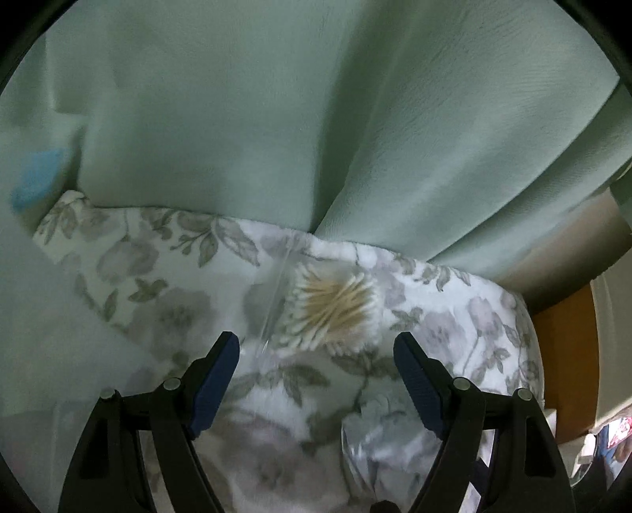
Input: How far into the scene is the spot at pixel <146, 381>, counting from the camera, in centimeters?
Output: 12.8 centimeters
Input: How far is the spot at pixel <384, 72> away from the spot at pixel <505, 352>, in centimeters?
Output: 28.2 centimeters
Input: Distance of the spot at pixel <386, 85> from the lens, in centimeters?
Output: 8.7 centimeters
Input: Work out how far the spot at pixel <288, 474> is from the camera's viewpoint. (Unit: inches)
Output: 4.6 inches
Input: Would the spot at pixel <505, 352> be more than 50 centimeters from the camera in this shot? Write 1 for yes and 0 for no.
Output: 0
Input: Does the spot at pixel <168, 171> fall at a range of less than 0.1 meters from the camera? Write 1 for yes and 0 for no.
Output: 0
